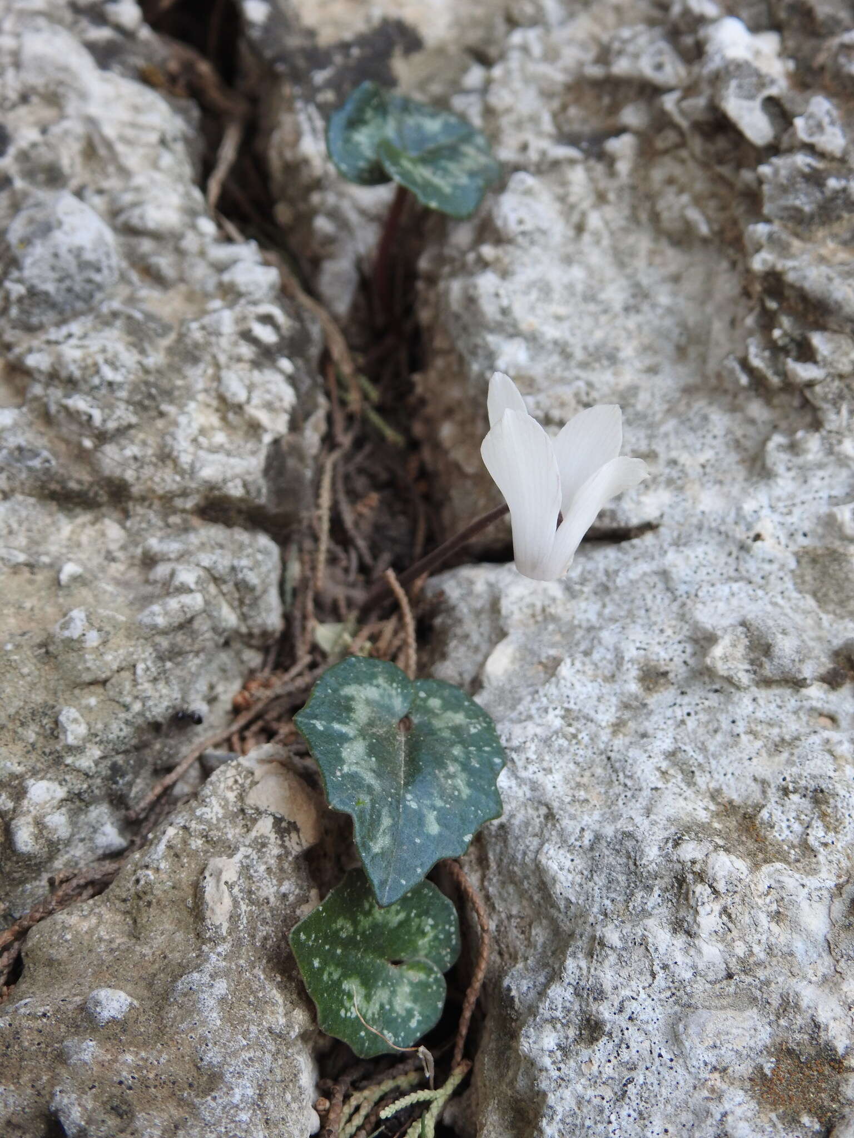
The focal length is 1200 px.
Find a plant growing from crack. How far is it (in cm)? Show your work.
Pixel: (409, 158)
Endpoints: (347, 99), (466, 215)
Size in the image = sqrt((466 - 347)**2 + (215 - 99)**2) = 166 px
True size ~ 3.7 cm
Distance from the camera = focal length * true size / size in the image = 1200 * 3.7 / 166 = 26.7 cm
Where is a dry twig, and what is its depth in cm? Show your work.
Pixel: (482, 956)
Endpoints: (455, 1068), (459, 863)
Size in the image = sqrt((459 - 455)**2 + (1068 - 863)**2) = 205 px
True size ~ 3.6 cm
Distance from the camera = focal length * true size / size in the image = 1200 * 3.6 / 205 = 21.1 cm
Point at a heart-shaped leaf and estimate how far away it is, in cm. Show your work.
Pixel: (402, 766)
Endpoints: (352, 657), (443, 855)
Size in the image = sqrt((443 - 352)**2 + (855 - 657)**2) = 218 px
True size ~ 3.9 cm
Distance from the camera = focal length * true size / size in the image = 1200 * 3.9 / 218 = 21.5 cm
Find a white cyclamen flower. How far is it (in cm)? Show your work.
Pixel: (554, 476)
Endpoints: (508, 375), (565, 572)
Size in the image = sqrt((565 - 508)**2 + (572 - 375)**2) = 205 px
True size ~ 3.6 cm
Distance from the camera = focal length * true size / size in the image = 1200 * 3.6 / 205 = 21.1 cm
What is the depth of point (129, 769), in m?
0.223
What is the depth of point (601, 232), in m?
0.273
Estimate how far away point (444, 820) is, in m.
0.206
